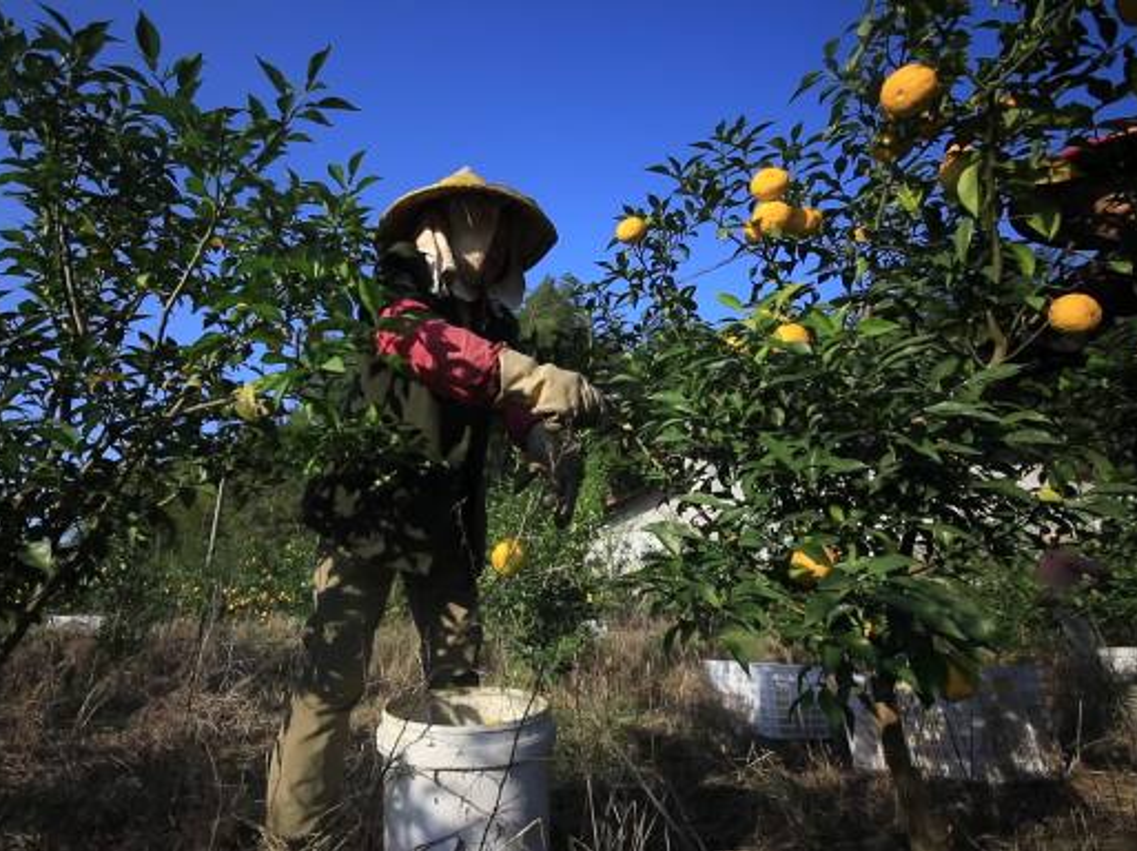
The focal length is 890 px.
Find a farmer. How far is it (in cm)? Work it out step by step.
Location: (426, 482)
Edge pixels: (306, 841), (506, 189)
Size in the image = sqrt((506 - 306)^2 + (841 - 189)^2) = 682 px
True size: about 164.6 cm
Distance from the camera = focal length * true size / size in the image = 890 * 164.6 / 682 = 214.8 cm
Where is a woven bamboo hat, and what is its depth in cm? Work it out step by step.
Location: (470, 182)
Edge pixels: (391, 204), (555, 227)
Size in the image = sqrt((555 - 391)^2 + (227 - 204)^2) = 166 px
True size: about 45.2 cm
Distance from the camera = focal length * true size / size in the image = 890 * 45.2 / 166 = 242.3 cm
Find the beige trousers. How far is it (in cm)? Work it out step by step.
Location: (346, 674)
Edge pixels: (267, 827), (442, 555)
Size in the image = sqrt((442 - 267)^2 + (827 - 555)^2) = 323 px
True size: about 78.6 cm
Distance from the camera = focal length * true size / size in the image = 890 * 78.6 / 323 = 216.6 cm
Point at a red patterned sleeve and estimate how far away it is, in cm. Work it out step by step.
Location: (448, 360)
Edge pixels: (382, 311), (535, 424)
Size in the image = sqrt((535 - 382)^2 + (424 - 311)^2) = 190 px
True size: about 41.5 cm
Distance from the camera = focal length * true size / size in the image = 890 * 41.5 / 190 = 194.4 cm
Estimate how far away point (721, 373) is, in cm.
174.0
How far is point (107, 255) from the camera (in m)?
1.89
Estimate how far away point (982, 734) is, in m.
2.79
